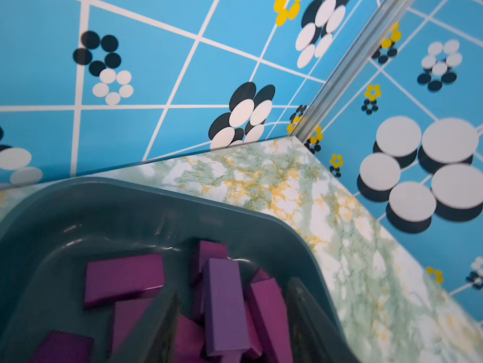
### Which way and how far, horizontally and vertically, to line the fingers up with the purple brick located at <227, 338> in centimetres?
left: 0.1 cm, then down: 9.4 cm

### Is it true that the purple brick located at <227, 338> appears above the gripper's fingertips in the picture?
no

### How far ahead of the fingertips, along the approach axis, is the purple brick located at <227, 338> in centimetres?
~3.2 cm

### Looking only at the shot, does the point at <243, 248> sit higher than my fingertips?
yes

